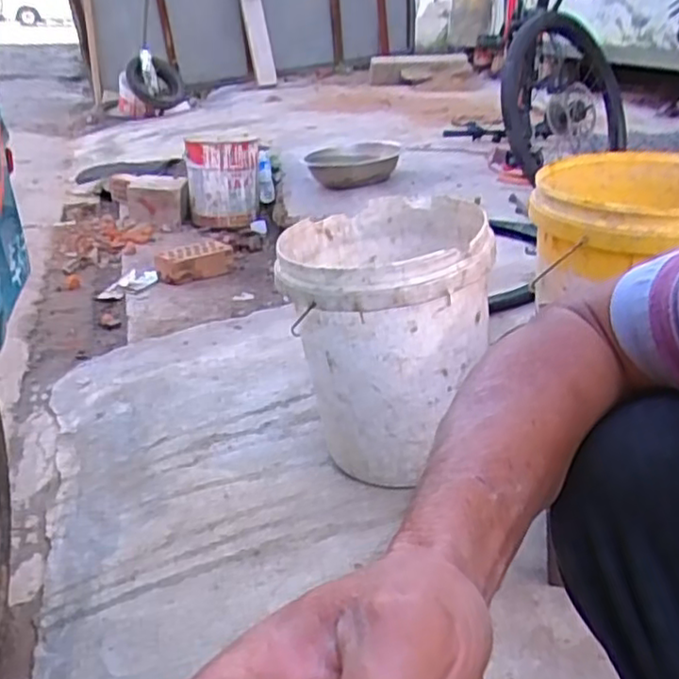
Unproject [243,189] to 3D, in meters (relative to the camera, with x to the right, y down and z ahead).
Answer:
(-0.344, -0.540, 2.508)

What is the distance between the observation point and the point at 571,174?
102.7cm

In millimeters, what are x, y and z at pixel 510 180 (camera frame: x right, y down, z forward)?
(540, -502, 2204)

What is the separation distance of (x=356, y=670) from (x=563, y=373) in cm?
22.1

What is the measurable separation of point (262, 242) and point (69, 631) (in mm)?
1723

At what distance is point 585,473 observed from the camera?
0.360m

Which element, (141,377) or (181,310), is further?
(181,310)

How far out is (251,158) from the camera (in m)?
2.454

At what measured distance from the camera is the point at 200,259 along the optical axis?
2.122m

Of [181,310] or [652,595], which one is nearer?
[652,595]

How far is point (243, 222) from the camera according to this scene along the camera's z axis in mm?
2579

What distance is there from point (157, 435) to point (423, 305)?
2.036 ft

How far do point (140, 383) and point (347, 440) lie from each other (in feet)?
1.946

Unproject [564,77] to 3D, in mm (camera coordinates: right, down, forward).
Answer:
(619, -721, 1923)

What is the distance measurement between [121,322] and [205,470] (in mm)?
866

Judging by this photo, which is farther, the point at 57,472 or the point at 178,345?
the point at 178,345

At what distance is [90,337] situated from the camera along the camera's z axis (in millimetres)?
1801

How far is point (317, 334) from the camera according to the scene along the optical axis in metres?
0.938

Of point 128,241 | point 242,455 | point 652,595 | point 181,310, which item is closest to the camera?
point 652,595

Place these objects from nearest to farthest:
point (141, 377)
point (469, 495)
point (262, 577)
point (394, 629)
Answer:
point (394, 629), point (469, 495), point (262, 577), point (141, 377)

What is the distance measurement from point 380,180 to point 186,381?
1.109 m

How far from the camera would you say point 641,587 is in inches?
12.93

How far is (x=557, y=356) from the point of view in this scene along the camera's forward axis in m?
0.369
